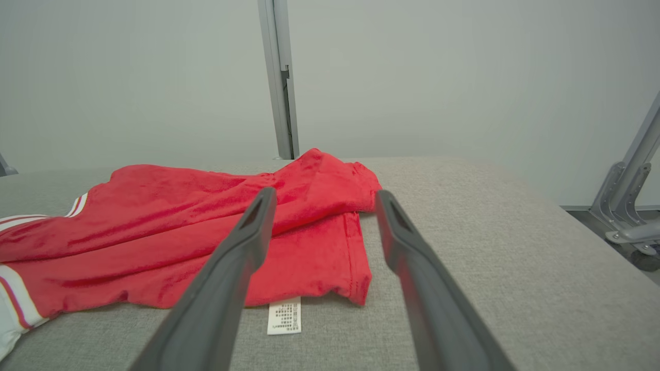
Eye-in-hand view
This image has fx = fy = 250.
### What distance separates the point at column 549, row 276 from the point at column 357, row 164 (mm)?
245 millimetres

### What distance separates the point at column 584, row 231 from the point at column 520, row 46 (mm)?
529 millimetres

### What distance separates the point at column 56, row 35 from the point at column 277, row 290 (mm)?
909 millimetres

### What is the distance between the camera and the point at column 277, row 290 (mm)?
200 millimetres

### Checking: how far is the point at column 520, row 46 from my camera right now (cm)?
58.5 centimetres

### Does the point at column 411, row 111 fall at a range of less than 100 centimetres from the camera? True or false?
true

